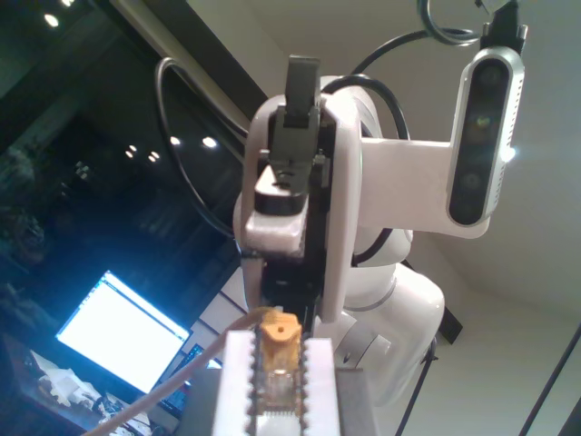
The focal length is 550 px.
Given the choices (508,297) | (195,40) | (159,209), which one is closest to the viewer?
(195,40)

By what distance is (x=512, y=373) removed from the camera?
304.4 centimetres

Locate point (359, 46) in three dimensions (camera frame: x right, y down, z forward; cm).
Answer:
(29.6, -75.9, 240.8)

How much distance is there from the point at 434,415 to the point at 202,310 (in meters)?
1.432

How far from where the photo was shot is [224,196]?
3.286 metres

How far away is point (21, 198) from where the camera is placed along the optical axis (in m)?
2.762

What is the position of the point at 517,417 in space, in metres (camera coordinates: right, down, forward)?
(1.147, 0.988, 2.831)

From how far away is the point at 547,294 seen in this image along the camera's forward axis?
3079 millimetres

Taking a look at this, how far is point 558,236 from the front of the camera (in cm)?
260.7

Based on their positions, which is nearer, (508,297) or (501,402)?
(501,402)

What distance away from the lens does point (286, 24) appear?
2648mm

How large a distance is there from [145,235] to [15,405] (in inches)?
65.62

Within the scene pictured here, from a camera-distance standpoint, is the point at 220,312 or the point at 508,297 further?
the point at 508,297

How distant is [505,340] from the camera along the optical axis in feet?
10.647

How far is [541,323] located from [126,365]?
91.43 inches

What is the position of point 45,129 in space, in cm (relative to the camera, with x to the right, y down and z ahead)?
(-123.4, -46.6, 280.4)

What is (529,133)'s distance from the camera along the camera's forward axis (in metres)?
2.226

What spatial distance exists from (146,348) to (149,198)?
114.7 cm

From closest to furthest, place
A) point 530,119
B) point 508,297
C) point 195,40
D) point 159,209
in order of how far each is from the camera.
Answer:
point 530,119, point 195,40, point 159,209, point 508,297

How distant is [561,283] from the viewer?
290.7 centimetres

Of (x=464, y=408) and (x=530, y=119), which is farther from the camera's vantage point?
(x=464, y=408)

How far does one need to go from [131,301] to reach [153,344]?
0.187 meters

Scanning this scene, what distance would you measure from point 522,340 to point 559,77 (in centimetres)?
175.0
